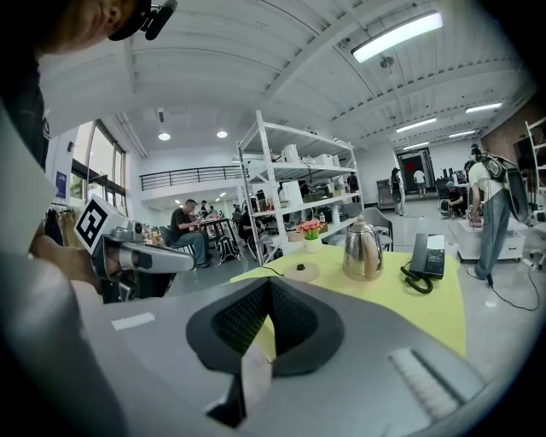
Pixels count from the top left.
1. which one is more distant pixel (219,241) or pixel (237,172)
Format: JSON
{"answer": "pixel (237,172)"}
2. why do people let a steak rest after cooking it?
resting helps the meat hold on to its juices when it's cut.
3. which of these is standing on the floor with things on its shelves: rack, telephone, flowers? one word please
rack
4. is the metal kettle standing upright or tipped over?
standing upright
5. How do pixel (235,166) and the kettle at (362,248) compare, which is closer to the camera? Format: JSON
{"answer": "kettle at (362,248)"}
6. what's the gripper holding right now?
nothing, it's empty
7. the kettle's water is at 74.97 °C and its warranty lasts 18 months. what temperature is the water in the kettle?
74.97 °C
